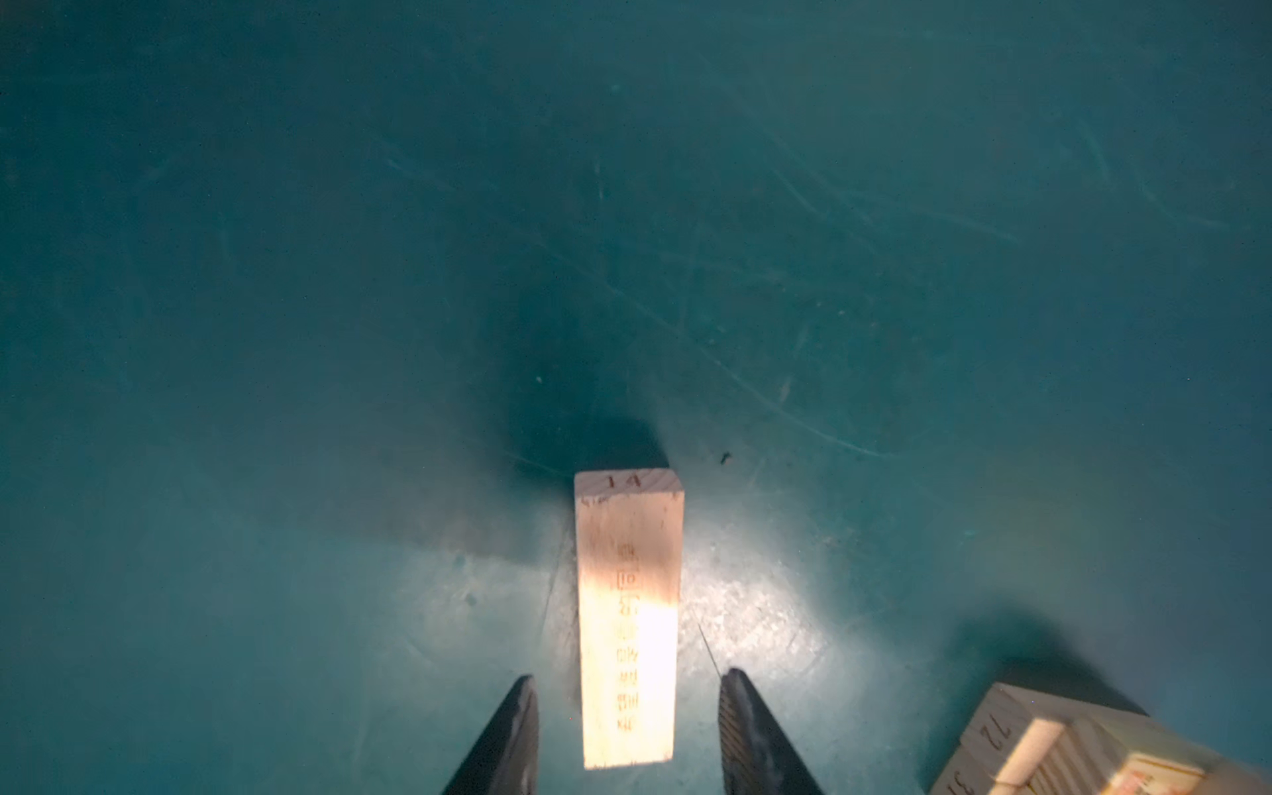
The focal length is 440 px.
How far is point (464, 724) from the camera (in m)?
0.13
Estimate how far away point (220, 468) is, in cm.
10.2
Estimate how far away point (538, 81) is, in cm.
8.8
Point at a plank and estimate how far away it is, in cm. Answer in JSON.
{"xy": [629, 503], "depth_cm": 10.1}
